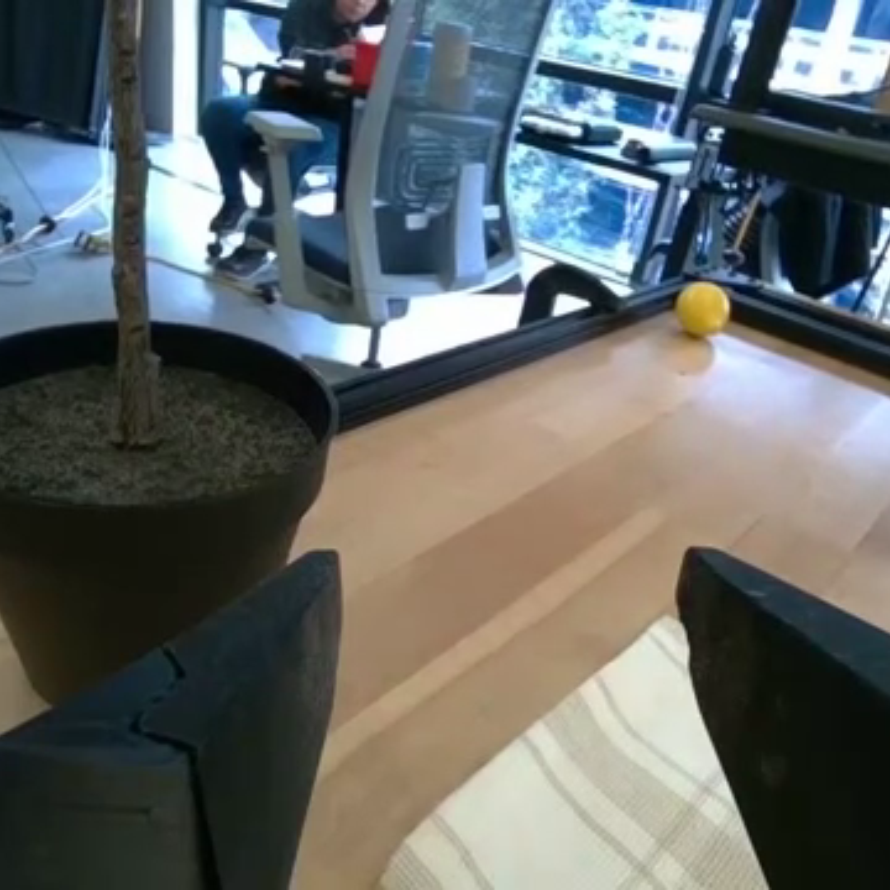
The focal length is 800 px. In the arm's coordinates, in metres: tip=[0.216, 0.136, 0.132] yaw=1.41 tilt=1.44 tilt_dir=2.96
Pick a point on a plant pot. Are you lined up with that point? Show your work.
Plant pot: at (105, 577)
Spot straight below the gripper: below the picture
Offset right in the picture ~ -0.080 m
Offset up in the picture ~ 0.077 m
Picture right, in the arm's axes = (cos(yaw), sin(yaw)) = (cos(1.41), sin(1.41)) = (0.160, 0.987)
Picture up, in the arm's axes = (-sin(yaw), cos(yaw)) = (-0.987, 0.160)
Move = offset right * picture right + offset up * picture up = -0.080 * (0.160, 0.987) + 0.077 * (-0.987, 0.160) = (-0.089, -0.067) m
Goal = tip + move = (0.216, 0.136) + (-0.089, -0.067) = (0.127, 0.069) m
Distance to move = sqrt((-0.089)**2 + (-0.067)**2) = 0.111 m
Lined up (within 0.02 m)? 0.111 >= 0.02, so no
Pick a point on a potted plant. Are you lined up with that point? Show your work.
Potted plant: at (127, 458)
Spot straight below the gripper: below the picture
Offset right in the picture ~ -0.086 m
Offset up in the picture ~ 0.110 m
Picture right, in the arm's axes = (cos(yaw), sin(yaw)) = (cos(1.41), sin(1.41)) = (0.160, 0.987)
Picture up, in the arm's axes = (-sin(yaw), cos(yaw)) = (-0.987, 0.160)
Move = offset right * picture right + offset up * picture up = -0.086 * (0.160, 0.987) + 0.110 * (-0.987, 0.160) = (-0.122, -0.067) m
Goal = tip + move = (0.216, 0.136) + (-0.122, -0.067) = (0.094, 0.069) m
Distance to move = sqrt((-0.122)**2 + (-0.067)**2) = 0.139 m
Lined up (within 0.02 m)? 0.139 >= 0.02, so no
